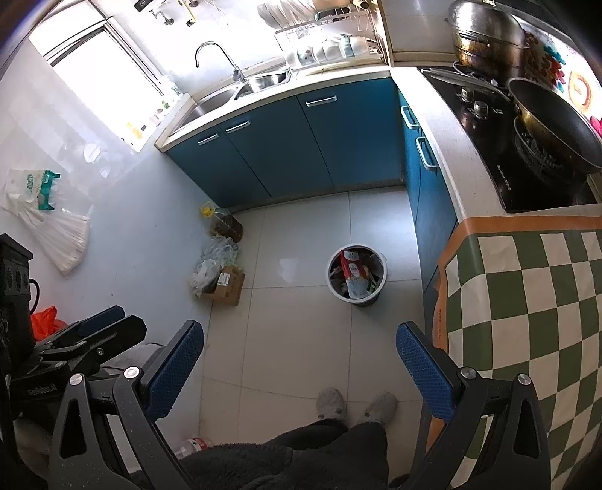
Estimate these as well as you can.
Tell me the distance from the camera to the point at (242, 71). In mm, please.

1014

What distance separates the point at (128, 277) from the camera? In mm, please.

830

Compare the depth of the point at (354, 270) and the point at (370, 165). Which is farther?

point at (370, 165)

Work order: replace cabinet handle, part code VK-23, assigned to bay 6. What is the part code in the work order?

The part code is VK-23.

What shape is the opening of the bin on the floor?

The opening of the bin is round.

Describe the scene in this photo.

This is a small kitchen seen from above, with blue cabinets, a metal sink and a stove holding a pan and a pot. A bin stands on the pale tiled floor, and a person's feet are visible near the bottom. Dark gripper arms with blue pads reach in from the lower edge.

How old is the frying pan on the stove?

The photo can't tell.

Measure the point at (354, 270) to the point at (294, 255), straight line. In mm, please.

459

